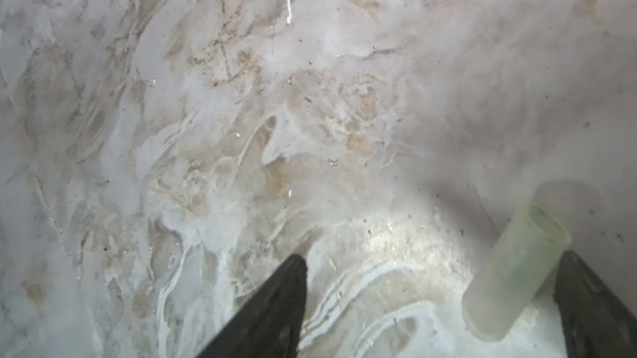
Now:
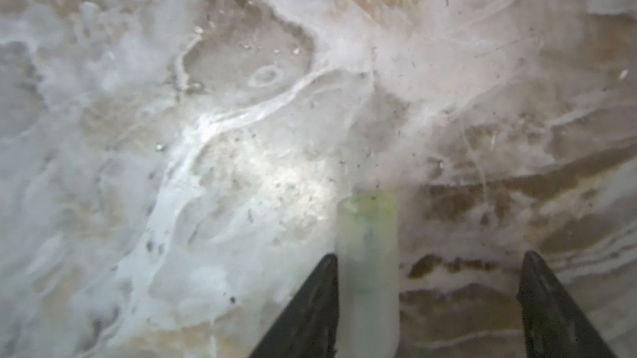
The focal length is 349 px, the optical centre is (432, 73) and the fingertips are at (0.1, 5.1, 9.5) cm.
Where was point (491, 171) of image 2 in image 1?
[256, 280]
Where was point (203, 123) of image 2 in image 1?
[161, 293]
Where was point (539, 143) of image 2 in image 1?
[269, 254]
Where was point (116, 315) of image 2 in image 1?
out of view
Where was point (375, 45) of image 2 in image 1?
[198, 227]
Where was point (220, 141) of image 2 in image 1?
[167, 300]
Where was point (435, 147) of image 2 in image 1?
[232, 274]
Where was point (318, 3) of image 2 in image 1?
[177, 216]
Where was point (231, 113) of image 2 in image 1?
[167, 284]
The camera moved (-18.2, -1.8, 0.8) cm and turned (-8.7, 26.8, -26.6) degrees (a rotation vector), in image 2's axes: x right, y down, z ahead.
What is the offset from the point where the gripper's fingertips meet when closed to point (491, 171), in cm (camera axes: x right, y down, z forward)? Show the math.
Match in image 1: (256, 280)
Lens distortion: small
Corrected for the turn = (256, 280) rotated by (8.7, -26.8, 26.6) degrees = (-127, 115)
Shift in x = -127 - 491 = -618 px
Pixels from centre = -127 - 432 = -559 px
Depth = (focal length × move right - pixels from centre × move ahead) / shift = (349 × (-18.2) - (-559) × 0.8) / (-618) = (-6351.8 - (-447.2)) / (-618) = -5904.6 / (-618) = 9.6 cm
Right of the camera ≈ 1.6 cm
Down from the camera ≈ 2.5 cm
From the fingertips = (right, down, depth) - fingertips = (1.6, 2.5, 9.6) - (0.1, 5.1, 9.5) = (1.5, -2.6, 0.1) cm
If I closed now, would that point be between the fingertips? no
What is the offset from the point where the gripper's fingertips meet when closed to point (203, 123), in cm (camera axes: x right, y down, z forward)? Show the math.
Match in image 1: (161, 293)
Lens distortion: small
Corrected for the turn = (161, 293) rotated by (8.7, -26.8, 26.6) degrees = (-406, 77)
Shift in x = -406 - 203 = -609 px
Pixels from centre = -406 - 432 = -838 px
Depth = (focal length × move right - pixels from centre × move ahead) / shift = (349 × (-18.2) - (-838) × 0.8) / (-609) = (-6351.8 - (-670.4)) / (-609) = -5681.4 / (-609) = 9.3 cm
Right of the camera = (x - centre x) × depth / focal length = (203 - 432) × 9.3 / 349 = -6.1 cm
Down from the camera = (y - centre y) × depth / focal length = (123 - 73) × 9.3 / 349 = 1.3 cm
From the fingertips = (right, down, depth) - fingertips = (-6.1, 1.3, 9.3) - (0.1, 5.1, 9.5) = (-6.2, -3.8, -0.2) cm
If I closed now, would that point be between the fingertips? no
